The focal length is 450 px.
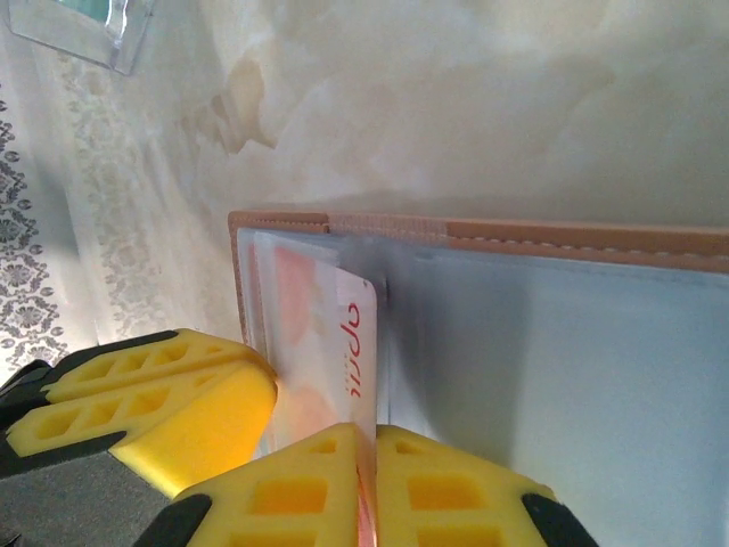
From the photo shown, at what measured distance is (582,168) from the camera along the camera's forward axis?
6.6 centimetres

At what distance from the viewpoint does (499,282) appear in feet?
0.265

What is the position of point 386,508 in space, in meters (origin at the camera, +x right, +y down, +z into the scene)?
(0.003, 0.031, 0.060)

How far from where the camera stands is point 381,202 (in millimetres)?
101

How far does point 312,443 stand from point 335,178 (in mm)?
64

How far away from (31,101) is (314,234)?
0.629m

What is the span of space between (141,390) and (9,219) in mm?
603

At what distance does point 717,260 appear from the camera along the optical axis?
0.054m

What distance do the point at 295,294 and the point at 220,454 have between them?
0.149 ft

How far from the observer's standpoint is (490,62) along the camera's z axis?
73 millimetres

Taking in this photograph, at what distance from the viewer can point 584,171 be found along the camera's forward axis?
0.214 ft

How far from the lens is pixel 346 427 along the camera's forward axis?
0.087 meters

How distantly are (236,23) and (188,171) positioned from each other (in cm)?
7.7

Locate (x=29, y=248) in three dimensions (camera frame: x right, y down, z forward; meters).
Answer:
(-0.443, -0.039, 0.584)

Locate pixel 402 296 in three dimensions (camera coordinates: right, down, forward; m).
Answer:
(0.008, 0.004, 0.100)

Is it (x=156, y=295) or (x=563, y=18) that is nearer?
(x=563, y=18)

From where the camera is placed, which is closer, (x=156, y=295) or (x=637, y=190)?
(x=637, y=190)

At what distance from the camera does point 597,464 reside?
7.4 centimetres

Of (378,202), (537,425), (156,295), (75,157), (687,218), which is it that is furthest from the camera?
(75,157)

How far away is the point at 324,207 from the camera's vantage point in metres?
0.119

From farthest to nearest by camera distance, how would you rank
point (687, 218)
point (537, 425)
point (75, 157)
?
point (75, 157) → point (537, 425) → point (687, 218)

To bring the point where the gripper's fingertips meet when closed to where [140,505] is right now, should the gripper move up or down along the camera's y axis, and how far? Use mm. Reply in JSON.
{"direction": "down", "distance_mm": 19}

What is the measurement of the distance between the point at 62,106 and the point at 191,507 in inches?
19.12

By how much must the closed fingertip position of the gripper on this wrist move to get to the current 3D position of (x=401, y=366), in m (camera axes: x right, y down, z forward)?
(0.008, -0.015, 0.013)

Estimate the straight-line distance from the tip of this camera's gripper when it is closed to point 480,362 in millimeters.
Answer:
29

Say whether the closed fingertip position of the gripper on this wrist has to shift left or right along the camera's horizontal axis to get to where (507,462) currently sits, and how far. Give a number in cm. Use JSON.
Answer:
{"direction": "right", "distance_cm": 2.8}
